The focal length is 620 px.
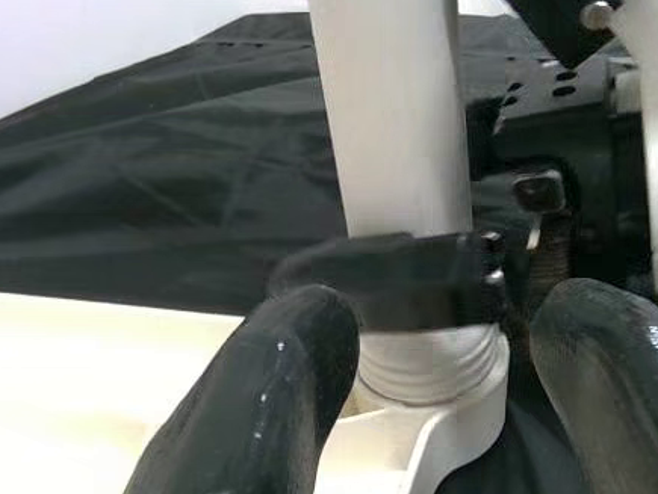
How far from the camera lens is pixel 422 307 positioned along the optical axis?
0.134 meters

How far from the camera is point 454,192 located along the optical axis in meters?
0.148

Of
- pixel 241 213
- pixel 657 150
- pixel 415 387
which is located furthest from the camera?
pixel 241 213

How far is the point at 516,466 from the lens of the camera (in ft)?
0.629

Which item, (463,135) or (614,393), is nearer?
(614,393)

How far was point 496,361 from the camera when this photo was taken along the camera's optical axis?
0.590ft

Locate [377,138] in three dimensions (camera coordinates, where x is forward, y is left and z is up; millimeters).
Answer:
(143, -12, 25)

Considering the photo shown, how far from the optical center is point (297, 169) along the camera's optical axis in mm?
346

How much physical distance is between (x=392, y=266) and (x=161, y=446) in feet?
0.266

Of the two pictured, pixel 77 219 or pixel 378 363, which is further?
pixel 77 219

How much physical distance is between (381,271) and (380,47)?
4.9 cm

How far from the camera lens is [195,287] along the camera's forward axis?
289mm

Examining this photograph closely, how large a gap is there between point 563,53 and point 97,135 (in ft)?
1.071

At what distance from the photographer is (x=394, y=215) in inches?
5.87

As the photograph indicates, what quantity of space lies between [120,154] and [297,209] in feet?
0.423

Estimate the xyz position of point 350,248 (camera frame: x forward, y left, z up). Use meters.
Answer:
(0.148, -0.005, 0.000)

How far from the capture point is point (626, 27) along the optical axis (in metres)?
0.119

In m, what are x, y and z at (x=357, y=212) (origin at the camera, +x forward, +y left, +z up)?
(0.155, -0.008, 0.009)

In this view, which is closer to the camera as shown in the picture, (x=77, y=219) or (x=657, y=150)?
(x=657, y=150)

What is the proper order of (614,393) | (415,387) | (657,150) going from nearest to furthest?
(614,393) → (657,150) → (415,387)

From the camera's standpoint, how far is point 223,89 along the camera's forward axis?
1.577 feet

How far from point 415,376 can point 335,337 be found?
0.284 feet

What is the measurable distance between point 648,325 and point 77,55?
578mm
